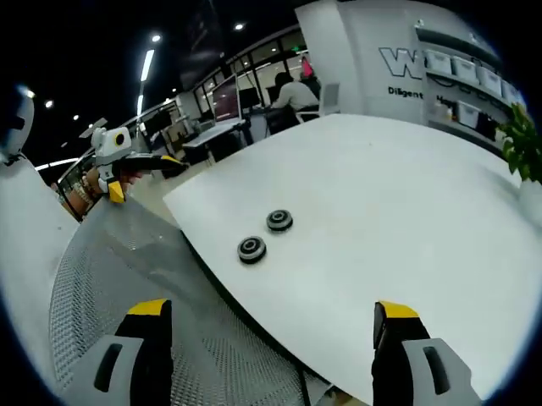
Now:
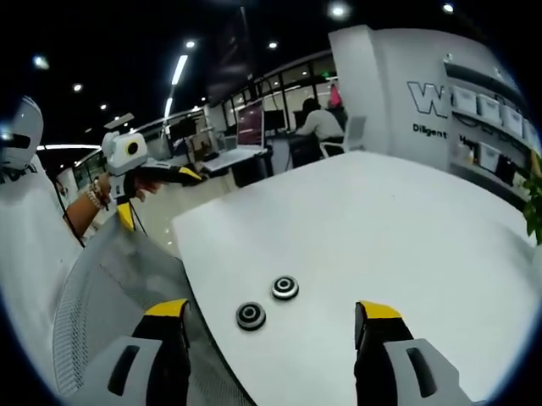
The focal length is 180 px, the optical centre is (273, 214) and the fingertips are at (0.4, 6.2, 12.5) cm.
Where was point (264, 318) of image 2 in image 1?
[265, 249]
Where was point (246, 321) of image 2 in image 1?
[247, 253]
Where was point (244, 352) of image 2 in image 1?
[250, 285]
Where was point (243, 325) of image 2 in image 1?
[245, 257]
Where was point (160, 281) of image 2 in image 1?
[158, 248]
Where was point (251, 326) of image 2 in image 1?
[253, 257]
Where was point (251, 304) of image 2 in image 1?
[251, 237]
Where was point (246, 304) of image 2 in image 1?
[246, 239]
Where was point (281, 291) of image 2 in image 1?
[276, 222]
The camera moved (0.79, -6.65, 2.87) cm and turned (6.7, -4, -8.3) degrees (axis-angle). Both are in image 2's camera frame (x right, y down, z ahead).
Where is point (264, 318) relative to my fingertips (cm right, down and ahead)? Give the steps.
Same point in image 1: (265, 249)
Lens distortion: too large to triangulate
Estimated depth: about 22.2 cm
Right of the camera: about -1.2 cm
Down from the camera: about 14.7 cm
From the fingertips = (right, down, depth) - fingertips = (-1.2, 14.7, 22.2) - (0.4, 6.2, 12.5) = (-1.6, 8.5, 9.7) cm
Between the fingers? no
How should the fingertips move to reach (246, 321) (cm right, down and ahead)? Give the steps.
Same point in image 1: (247, 253)
Lens distortion: too large to triangulate
Estimated depth: about 21.3 cm
Right of the camera: about -3.6 cm
Down from the camera: about 14.7 cm
From the fingertips = (right, down, depth) - fingertips = (-3.6, 14.7, 21.3) - (0.4, 6.2, 12.5) = (-4.0, 8.5, 8.8) cm
Between the fingers? no
